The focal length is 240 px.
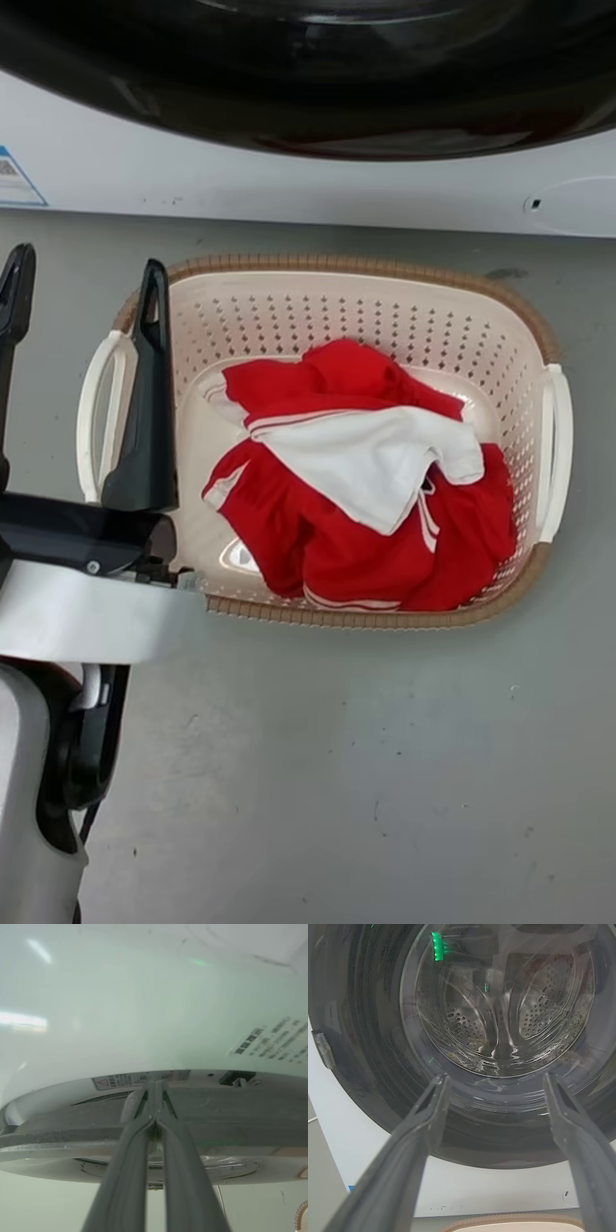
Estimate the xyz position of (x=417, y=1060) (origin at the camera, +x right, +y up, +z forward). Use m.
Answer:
(-0.065, 0.027, 0.368)

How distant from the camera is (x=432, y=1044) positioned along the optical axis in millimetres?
373

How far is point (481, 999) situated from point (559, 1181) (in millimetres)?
399

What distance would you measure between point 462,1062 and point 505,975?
6.00 inches

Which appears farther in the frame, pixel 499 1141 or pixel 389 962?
pixel 499 1141

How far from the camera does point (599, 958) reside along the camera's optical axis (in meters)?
0.286

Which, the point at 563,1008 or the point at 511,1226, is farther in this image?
the point at 511,1226

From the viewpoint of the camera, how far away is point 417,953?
11.71 inches

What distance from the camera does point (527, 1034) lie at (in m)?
0.381

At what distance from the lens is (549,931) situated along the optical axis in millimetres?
281

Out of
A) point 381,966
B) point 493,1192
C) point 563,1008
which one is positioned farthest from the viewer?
point 493,1192

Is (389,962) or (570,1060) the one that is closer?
(389,962)

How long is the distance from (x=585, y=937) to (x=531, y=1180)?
44.0cm

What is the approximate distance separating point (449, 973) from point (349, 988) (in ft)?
0.406

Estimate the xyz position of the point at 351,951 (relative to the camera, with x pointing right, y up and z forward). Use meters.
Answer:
(-0.117, 0.135, 0.266)

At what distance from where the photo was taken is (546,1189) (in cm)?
49.2

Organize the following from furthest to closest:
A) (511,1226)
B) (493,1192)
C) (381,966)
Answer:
(493,1192) > (511,1226) > (381,966)

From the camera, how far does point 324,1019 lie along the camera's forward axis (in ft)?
0.979

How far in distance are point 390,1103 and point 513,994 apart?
0.780 feet

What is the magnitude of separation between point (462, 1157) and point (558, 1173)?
215 millimetres

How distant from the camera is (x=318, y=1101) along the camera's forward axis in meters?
0.402

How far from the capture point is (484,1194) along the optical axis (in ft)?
1.653

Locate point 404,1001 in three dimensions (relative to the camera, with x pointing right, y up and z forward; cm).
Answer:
(-7.6, 10.2, 32.8)
